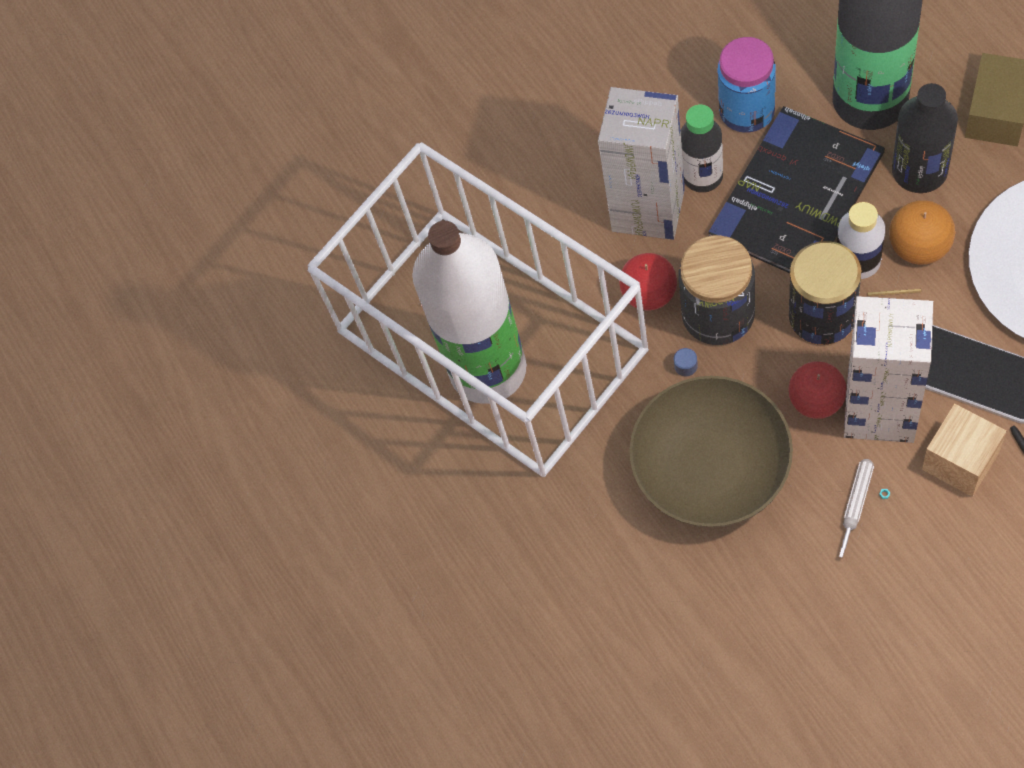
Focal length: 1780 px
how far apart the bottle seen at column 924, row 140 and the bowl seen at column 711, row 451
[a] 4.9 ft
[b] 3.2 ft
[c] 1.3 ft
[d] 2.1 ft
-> c
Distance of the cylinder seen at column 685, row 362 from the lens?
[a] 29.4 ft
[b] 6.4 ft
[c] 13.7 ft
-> b
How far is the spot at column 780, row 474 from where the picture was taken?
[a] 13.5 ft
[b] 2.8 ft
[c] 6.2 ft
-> c
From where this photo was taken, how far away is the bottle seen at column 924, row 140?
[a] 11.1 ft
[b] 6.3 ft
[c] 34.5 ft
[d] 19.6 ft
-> b
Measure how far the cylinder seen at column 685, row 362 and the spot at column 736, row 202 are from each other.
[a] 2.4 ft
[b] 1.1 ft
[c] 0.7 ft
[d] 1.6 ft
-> c
